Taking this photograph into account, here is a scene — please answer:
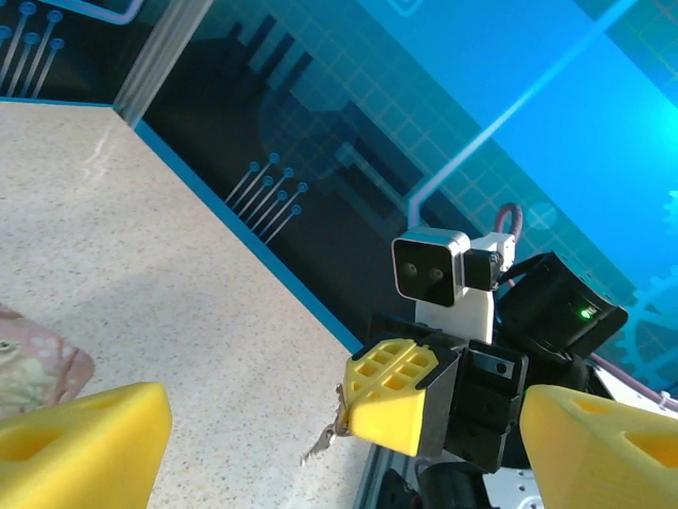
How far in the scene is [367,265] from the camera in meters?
0.752

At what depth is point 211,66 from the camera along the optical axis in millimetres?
731

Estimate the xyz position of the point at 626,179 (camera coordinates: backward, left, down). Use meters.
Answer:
(-0.591, -0.416, -0.107)

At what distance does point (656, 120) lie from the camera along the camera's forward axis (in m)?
0.560

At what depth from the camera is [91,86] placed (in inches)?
27.20

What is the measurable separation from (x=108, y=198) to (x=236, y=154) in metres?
0.256

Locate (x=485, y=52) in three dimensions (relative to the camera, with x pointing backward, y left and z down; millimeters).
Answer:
(-598, -215, -294)

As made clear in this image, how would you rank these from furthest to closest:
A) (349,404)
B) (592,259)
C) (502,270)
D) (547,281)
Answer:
(592,259), (547,281), (502,270), (349,404)

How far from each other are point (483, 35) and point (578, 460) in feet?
2.134

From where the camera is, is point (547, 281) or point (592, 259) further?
point (592, 259)

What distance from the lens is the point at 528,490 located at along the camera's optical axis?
0.422 m

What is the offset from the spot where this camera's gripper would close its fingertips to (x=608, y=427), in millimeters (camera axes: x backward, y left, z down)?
(24, -44, -5)

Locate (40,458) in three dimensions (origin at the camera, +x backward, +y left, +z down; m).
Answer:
(-0.060, 0.044, 0.030)

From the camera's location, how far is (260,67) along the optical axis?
2.317 ft

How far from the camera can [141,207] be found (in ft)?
1.992

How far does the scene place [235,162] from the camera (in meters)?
0.768

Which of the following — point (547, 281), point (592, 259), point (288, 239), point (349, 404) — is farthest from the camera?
point (288, 239)

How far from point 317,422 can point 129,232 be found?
361mm

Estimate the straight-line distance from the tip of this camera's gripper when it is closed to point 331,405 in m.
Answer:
0.540

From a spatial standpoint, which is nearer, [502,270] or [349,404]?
[349,404]

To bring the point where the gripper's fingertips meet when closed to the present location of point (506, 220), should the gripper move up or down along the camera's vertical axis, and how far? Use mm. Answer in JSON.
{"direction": "up", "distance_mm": 59}

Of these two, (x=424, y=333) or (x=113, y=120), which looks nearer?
(x=424, y=333)

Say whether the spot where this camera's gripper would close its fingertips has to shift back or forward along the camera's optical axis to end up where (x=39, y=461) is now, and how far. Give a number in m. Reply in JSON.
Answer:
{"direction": "back", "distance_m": 0.034}

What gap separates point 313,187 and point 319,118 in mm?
118

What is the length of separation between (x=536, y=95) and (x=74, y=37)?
681 mm

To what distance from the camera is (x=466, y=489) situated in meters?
0.430

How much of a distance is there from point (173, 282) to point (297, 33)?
44.6 centimetres
